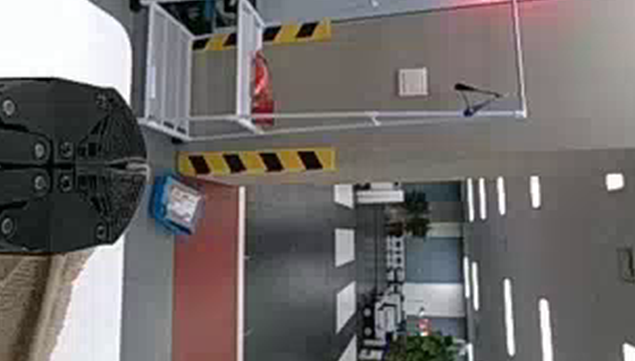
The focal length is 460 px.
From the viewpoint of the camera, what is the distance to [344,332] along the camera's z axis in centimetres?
709.6

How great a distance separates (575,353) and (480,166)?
3626 millimetres

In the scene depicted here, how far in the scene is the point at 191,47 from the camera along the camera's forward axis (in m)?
2.265

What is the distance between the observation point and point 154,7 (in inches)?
75.21

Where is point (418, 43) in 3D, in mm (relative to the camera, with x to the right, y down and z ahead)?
(453, -622, 2051)

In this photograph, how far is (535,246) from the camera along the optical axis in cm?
620.1

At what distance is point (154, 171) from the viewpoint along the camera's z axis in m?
2.043

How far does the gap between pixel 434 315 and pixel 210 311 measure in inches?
494.25

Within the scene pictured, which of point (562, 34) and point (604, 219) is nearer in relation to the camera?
point (562, 34)

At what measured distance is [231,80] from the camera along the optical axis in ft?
7.294

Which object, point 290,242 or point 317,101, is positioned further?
point 290,242

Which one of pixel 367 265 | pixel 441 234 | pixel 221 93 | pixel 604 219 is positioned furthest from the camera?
pixel 441 234

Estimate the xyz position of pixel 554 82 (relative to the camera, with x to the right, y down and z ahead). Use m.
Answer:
(0.981, -0.406, 1.906)

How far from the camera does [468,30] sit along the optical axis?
2010mm

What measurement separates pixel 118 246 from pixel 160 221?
1567 millimetres

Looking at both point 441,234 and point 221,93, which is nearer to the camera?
point 221,93

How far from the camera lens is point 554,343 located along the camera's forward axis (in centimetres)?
550.0

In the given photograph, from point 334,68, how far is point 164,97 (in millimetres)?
791

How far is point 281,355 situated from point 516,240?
4.832 meters

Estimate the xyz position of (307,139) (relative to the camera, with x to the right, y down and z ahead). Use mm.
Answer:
(-50, -191, 2107)

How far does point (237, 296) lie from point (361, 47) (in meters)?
1.819

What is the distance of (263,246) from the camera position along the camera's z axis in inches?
141.01

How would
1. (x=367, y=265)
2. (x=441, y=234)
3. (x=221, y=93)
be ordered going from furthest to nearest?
(x=441, y=234), (x=367, y=265), (x=221, y=93)
